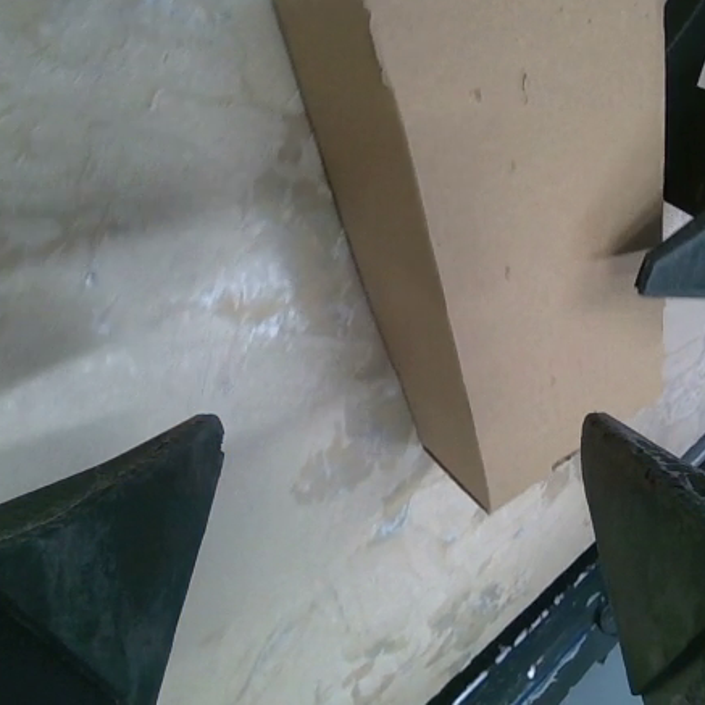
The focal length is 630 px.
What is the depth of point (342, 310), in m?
0.221
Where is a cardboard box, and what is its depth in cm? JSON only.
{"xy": [479, 71], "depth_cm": 15.4}
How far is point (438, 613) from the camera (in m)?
0.328
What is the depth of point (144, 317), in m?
0.170
